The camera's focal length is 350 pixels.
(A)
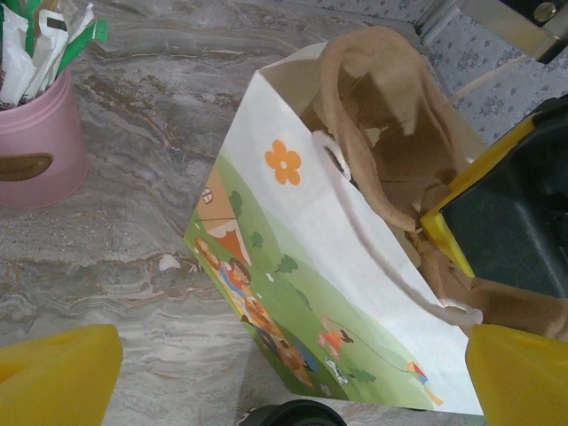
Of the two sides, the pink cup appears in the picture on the left.
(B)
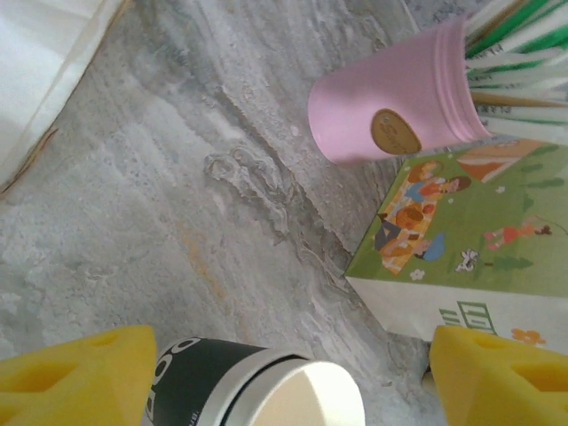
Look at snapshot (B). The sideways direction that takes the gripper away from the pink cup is left.
